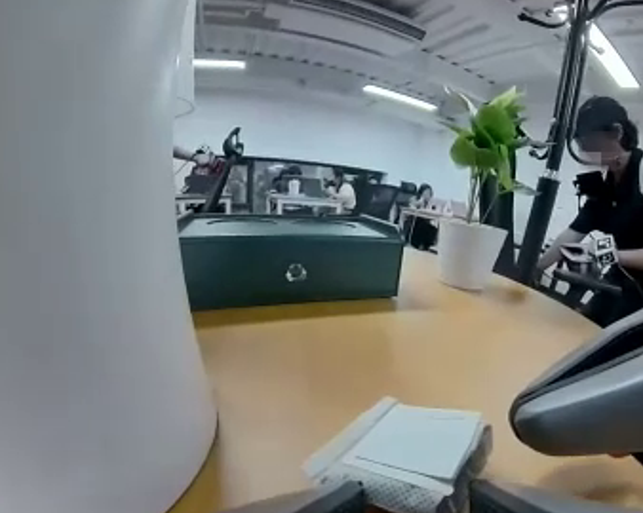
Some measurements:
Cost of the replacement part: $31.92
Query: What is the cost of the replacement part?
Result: The replacement part costs $31.92.
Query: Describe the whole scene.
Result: A wooden table holds a dark green box, a leafy plant in a white pot and a small pale packet near the gripper, with a large white rounded object filling the left side. Behind it is a bright office-like room where people sit at desks. A person in dark clothes is at the right, next to a black pole or stand.
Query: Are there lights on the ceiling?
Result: Yes, there are long bright lights on the ceiling.
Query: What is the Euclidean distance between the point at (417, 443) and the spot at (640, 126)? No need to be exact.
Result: 4.03 m
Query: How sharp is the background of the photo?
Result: Somewhat soft and grainy.
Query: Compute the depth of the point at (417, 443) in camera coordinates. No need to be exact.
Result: 0.09 m
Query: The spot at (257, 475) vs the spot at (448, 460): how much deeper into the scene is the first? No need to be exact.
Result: 0.03 m
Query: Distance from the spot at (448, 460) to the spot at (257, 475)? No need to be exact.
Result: 0.09 m
